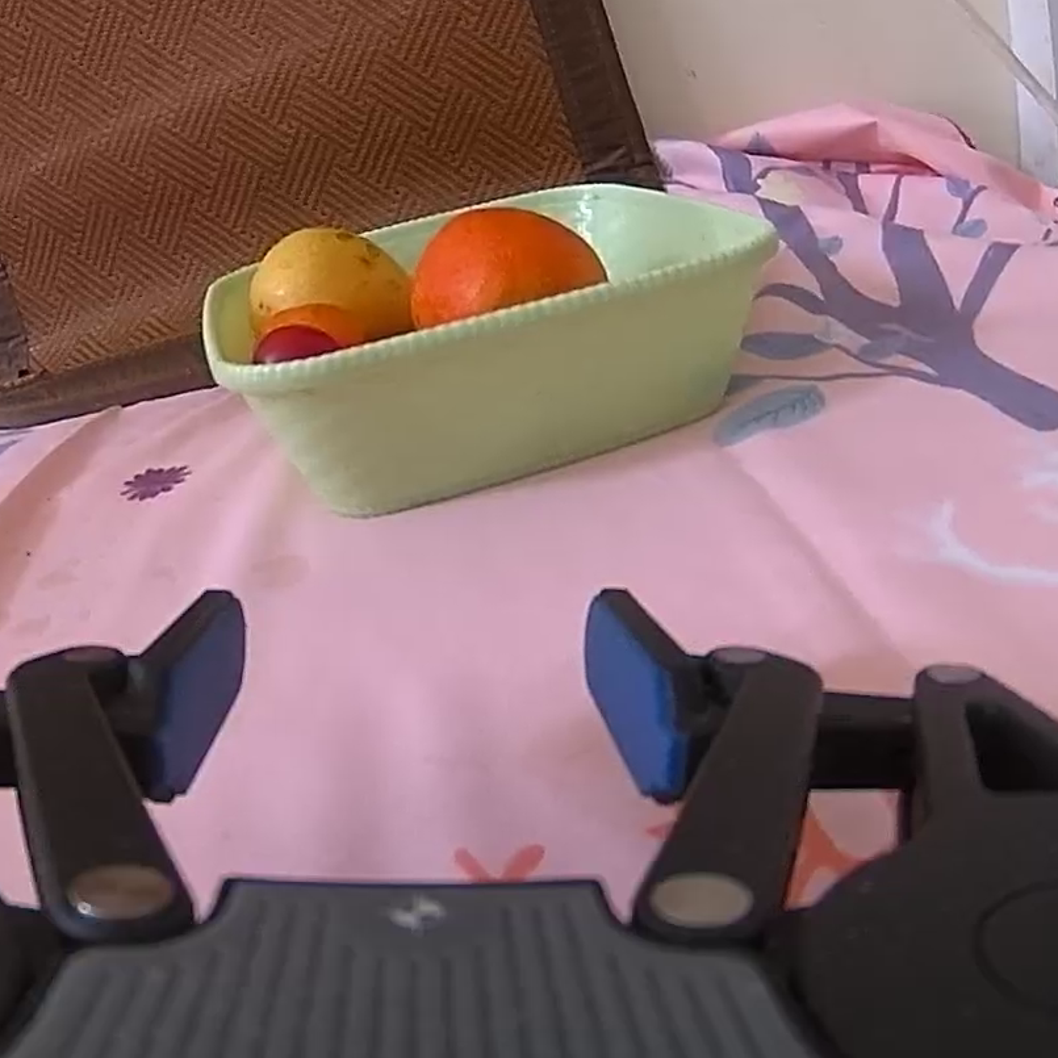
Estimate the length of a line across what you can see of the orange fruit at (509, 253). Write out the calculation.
Real span ≈ 5.4 cm
Edge pixels: (413, 279), (578, 236)
Apparent span = √((578 − 413)² + (279 − 236)²) = 171 px
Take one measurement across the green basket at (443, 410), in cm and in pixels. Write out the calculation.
Real span ≈ 14.5 cm
Edge pixels: (252, 407), (759, 275)
Apparent span = √((759 − 252)² + (407 − 275)²) = 524 px
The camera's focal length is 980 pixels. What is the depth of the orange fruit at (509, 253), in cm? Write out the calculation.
Depth = focal length × real span ÷ apparent span = 980 × 5.4 ÷ 171 = 30.9 cm
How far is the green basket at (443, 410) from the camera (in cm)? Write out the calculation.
Depth = focal length × real span ÷ apparent span = 980 × 14.5 ÷ 524 = 27.1 cm
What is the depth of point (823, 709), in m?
0.09
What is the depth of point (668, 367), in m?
0.27
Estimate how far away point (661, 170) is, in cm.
48.5
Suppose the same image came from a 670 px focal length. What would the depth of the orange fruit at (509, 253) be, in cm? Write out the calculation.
Depth = focal length × real span ÷ apparent span = 670 × 5.4 ÷ 171 = 21.2 cm
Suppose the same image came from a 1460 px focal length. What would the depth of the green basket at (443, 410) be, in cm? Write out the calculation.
Depth = focal length × real span ÷ apparent span = 1460 × 14.5 ÷ 524 = 40.4 cm
